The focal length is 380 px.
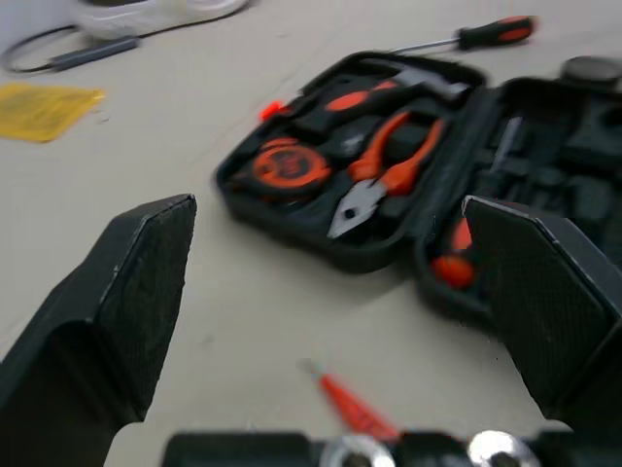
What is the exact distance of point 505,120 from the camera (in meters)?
0.308

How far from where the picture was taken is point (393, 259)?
241mm

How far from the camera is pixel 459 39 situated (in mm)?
424

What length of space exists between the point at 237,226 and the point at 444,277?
157mm

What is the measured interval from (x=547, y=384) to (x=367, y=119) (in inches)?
11.14

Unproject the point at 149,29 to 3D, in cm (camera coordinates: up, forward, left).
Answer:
(30.3, 56.8, 24.3)

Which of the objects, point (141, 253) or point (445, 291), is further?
point (445, 291)

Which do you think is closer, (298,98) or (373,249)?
(373,249)

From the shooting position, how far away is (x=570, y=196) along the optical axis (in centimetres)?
23.9

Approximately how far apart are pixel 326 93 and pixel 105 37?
0.420 m

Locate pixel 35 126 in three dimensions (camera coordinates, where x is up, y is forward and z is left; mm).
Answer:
(128, 461, 336)

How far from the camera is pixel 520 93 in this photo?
321mm

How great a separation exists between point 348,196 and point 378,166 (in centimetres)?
3.7

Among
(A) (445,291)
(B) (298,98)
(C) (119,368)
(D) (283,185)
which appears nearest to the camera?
(C) (119,368)

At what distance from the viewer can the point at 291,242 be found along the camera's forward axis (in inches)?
10.76

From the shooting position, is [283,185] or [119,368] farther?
[283,185]

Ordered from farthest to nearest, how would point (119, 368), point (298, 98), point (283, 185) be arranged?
1. point (298, 98)
2. point (283, 185)
3. point (119, 368)

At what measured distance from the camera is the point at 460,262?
0.689 ft

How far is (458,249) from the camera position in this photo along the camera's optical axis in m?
0.217

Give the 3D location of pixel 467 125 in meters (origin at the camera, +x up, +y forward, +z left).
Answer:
(0.081, 0.288, -0.118)

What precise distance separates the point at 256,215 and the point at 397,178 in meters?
0.100

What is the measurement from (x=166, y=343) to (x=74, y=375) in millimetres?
23

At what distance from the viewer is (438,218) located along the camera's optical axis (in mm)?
232
